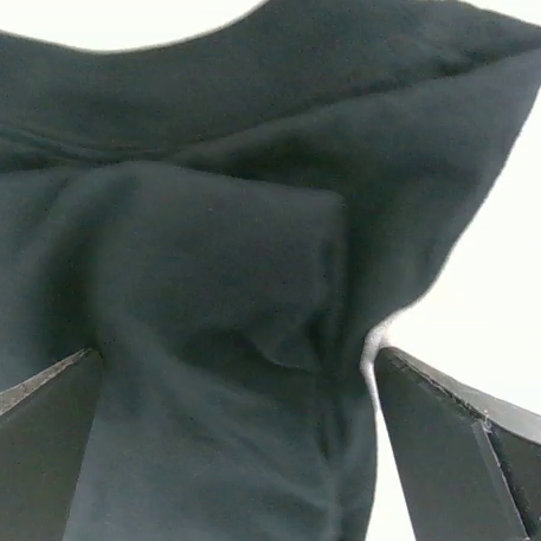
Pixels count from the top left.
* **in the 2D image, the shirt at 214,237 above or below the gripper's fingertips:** above
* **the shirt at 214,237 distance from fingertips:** 0.040 m
